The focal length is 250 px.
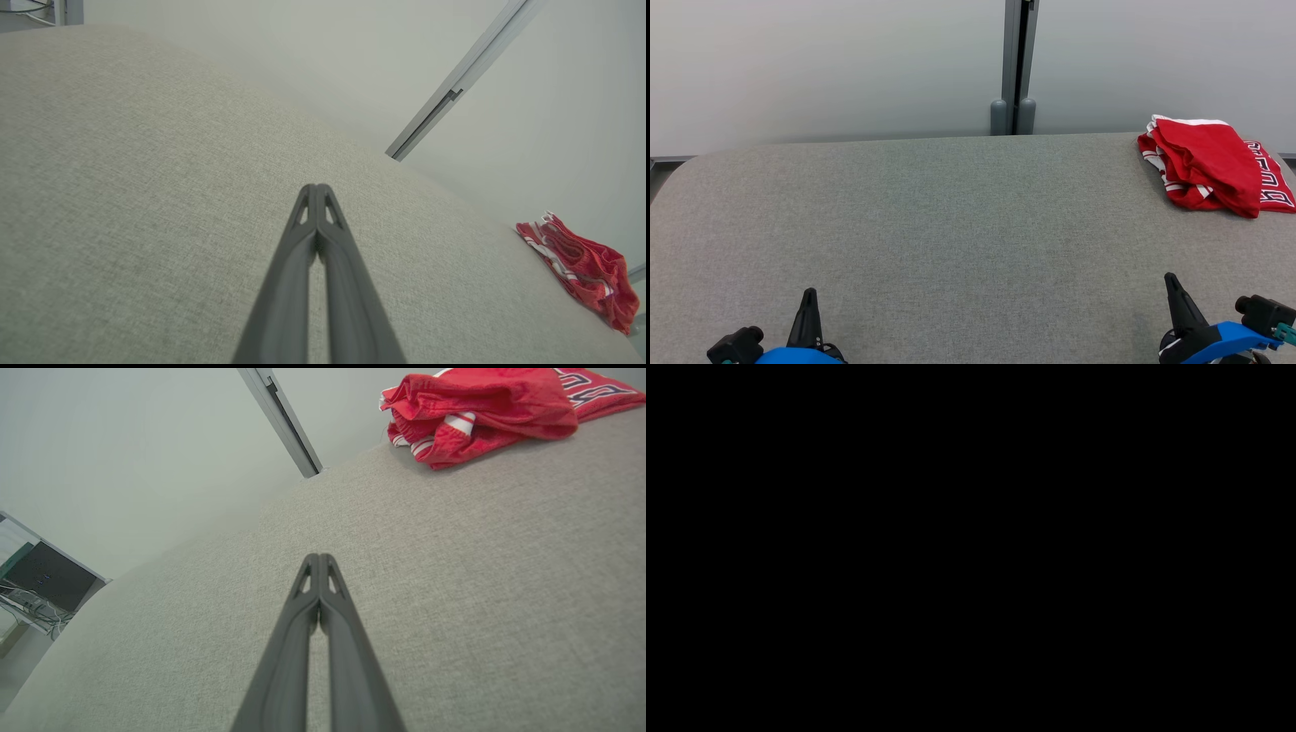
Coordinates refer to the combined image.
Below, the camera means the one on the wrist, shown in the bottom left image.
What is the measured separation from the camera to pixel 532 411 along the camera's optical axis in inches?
7.87

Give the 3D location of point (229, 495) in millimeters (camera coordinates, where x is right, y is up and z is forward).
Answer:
(-283, 155, 760)

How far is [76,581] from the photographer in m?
1.735

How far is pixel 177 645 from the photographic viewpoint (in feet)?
0.858

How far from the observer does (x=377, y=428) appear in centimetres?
63.1

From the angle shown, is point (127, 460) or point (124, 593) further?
point (127, 460)

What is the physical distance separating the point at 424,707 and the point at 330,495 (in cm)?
26.1

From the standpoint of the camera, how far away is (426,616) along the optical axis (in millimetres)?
165

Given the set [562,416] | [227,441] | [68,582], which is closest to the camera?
[562,416]

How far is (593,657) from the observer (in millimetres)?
116

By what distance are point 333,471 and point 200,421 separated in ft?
1.429

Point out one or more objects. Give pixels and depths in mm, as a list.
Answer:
- dark screen (47,575): 1550 mm

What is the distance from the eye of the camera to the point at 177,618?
295 millimetres

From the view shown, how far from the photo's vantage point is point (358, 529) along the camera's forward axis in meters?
0.251

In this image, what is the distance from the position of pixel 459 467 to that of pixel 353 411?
0.444 metres

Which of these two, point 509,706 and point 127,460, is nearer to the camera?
point 509,706

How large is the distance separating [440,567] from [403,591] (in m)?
0.034

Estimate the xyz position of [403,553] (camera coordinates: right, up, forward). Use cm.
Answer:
(6.9, -0.6, 20.6)
